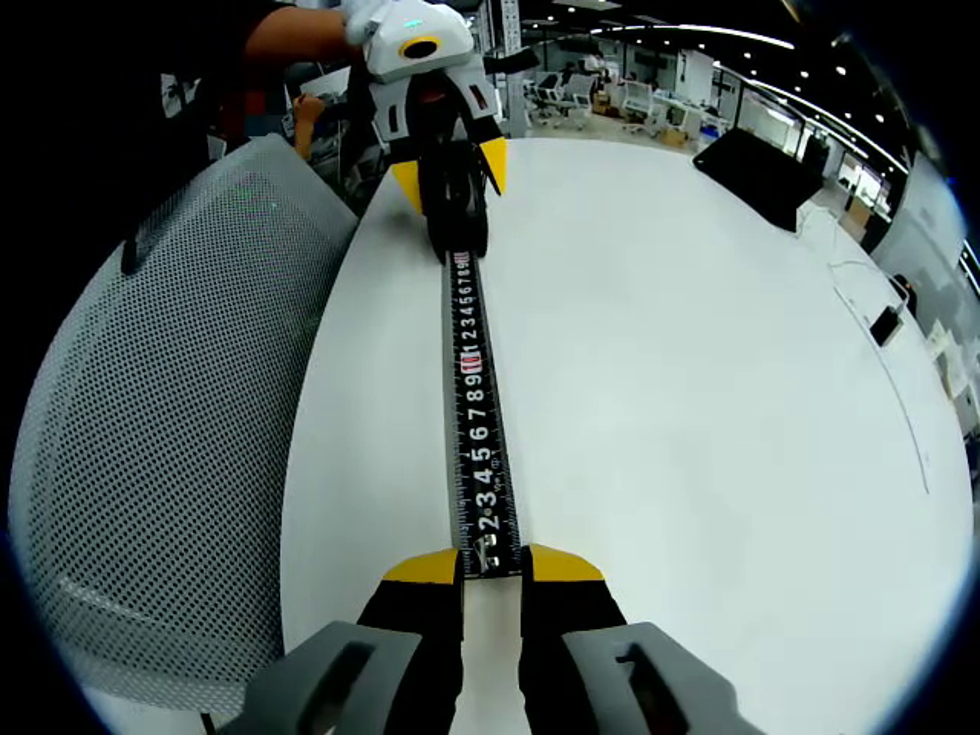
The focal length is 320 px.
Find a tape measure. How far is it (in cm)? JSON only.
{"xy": [487, 535], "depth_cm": 11.4}
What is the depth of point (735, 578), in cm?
10.4
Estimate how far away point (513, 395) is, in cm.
16.5
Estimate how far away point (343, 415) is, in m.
0.163
